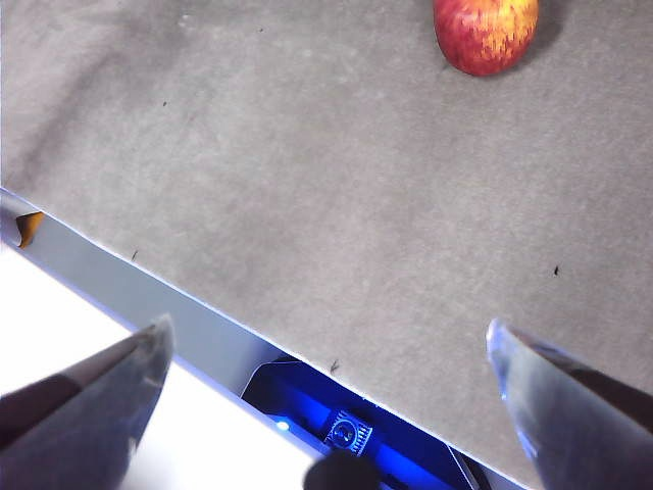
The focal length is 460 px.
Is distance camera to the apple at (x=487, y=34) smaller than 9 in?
no
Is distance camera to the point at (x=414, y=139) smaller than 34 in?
yes
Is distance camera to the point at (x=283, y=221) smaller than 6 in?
no
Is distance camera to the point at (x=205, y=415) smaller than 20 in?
yes
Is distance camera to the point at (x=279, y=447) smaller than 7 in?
no
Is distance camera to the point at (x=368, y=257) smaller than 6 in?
no
